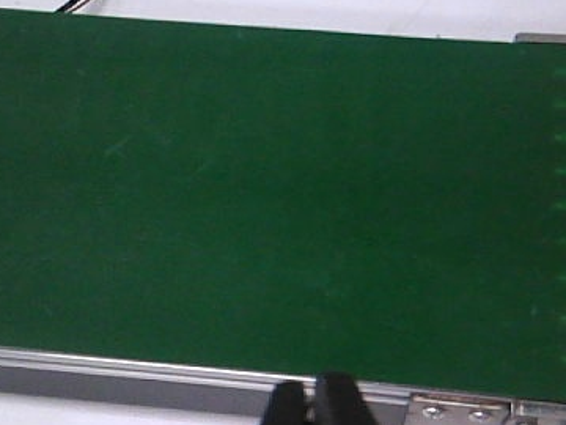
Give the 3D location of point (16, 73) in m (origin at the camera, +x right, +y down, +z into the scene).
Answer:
(-0.110, -0.058, 0.329)

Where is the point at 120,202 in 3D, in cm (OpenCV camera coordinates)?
(-6.2, -0.4, 29.8)

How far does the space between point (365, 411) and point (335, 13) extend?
34.7 cm

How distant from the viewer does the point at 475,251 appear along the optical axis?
27.9cm

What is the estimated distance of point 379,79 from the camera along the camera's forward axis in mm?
315

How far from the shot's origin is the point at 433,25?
0.411 m

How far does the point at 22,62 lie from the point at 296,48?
0.114 meters

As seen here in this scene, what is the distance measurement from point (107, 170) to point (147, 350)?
7.5cm

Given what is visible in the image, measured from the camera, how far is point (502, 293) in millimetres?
271

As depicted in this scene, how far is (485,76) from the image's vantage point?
312 millimetres

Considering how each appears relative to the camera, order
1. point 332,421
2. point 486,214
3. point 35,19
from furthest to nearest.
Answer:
point 35,19, point 486,214, point 332,421

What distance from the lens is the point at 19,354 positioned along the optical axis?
0.276 m

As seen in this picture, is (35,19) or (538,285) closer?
(538,285)

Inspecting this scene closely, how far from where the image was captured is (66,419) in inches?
13.14

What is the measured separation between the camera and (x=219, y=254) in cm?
28.6

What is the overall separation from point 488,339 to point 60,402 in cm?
18.6

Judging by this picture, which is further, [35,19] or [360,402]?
[35,19]

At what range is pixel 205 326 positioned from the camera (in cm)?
27.4

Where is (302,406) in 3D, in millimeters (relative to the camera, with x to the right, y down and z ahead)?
(3, 26, 102)

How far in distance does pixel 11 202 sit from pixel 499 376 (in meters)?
0.191

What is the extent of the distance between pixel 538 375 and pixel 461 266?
46 mm

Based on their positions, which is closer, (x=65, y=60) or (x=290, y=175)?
(x=290, y=175)

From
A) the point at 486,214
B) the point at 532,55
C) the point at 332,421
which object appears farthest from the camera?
the point at 532,55
